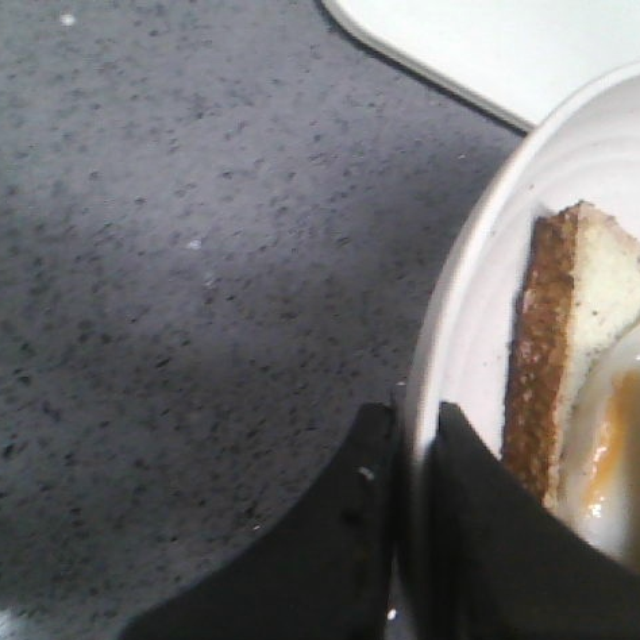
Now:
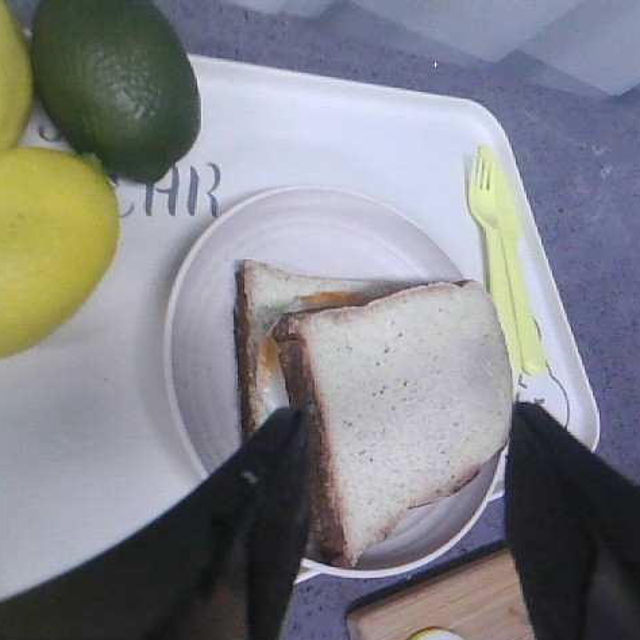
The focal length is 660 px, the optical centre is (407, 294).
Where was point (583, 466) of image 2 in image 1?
on the gripper
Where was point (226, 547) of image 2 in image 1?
on the gripper
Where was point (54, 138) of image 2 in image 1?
out of view
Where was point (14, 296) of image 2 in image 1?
out of view
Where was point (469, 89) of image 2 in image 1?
out of view
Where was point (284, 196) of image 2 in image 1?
out of view
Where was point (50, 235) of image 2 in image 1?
out of view
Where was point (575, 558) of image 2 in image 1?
on the gripper
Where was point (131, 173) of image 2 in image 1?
out of view
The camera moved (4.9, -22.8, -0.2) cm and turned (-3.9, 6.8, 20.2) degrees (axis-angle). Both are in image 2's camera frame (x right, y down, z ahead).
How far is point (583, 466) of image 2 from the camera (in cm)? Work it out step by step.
Same point in image 1: it moves with the camera, so can't triangulate
Depth ≈ 9.2 cm
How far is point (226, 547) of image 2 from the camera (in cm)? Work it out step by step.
Same point in image 1: it moves with the camera, so can't triangulate
Depth ≈ 7.4 cm
